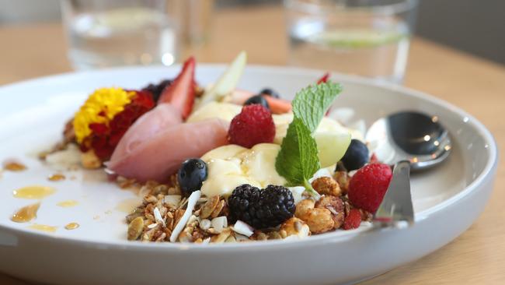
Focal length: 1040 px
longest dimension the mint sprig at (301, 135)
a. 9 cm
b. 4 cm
b

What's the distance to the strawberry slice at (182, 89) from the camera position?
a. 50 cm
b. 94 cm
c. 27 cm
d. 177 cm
a

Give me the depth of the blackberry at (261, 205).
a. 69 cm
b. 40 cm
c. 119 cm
b

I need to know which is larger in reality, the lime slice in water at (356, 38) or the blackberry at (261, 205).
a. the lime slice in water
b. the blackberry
a

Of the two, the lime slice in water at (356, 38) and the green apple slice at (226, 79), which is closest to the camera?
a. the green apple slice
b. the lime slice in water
a

